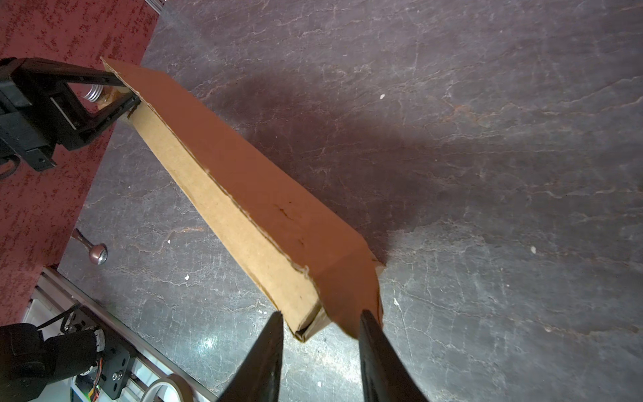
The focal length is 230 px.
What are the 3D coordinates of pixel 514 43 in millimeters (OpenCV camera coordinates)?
(232, -166, 264)

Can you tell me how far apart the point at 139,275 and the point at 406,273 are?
0.46 m

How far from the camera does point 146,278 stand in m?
0.41

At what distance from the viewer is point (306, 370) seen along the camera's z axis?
0.879 ft

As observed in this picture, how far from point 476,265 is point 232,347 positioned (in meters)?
0.32

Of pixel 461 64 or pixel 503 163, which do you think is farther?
pixel 461 64

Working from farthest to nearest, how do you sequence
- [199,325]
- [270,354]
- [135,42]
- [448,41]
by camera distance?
[135,42] > [199,325] > [448,41] > [270,354]

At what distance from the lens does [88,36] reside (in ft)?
1.82

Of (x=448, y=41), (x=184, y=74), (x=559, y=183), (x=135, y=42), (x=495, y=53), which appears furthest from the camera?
(x=135, y=42)

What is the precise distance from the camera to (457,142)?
0.26m

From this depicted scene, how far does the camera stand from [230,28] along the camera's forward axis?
0.48 meters

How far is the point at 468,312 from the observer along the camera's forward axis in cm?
22.4

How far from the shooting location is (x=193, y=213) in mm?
398

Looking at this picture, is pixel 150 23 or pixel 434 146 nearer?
pixel 434 146

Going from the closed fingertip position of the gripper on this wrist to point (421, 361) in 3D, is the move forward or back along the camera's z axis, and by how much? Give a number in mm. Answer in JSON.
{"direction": "forward", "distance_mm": 134}

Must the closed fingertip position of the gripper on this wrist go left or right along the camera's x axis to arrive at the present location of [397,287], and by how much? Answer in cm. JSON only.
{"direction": "right", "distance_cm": 9.0}

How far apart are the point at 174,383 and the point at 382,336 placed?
15.12 inches

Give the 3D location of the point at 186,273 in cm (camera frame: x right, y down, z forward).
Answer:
(-21.6, 12.2, 37.3)

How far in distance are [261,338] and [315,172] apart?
0.26 m

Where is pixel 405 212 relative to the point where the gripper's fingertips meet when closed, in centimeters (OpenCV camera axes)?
(10.5, -3.1, 17.3)

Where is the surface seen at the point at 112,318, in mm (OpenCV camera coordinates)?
(-381, 214, 417)

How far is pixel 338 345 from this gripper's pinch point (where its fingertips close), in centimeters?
20.2

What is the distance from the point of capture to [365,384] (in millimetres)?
80

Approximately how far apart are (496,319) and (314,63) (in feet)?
1.29

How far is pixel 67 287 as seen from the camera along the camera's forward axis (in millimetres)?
492

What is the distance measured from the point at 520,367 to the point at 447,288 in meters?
0.08

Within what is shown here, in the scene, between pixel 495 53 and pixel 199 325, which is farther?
pixel 199 325
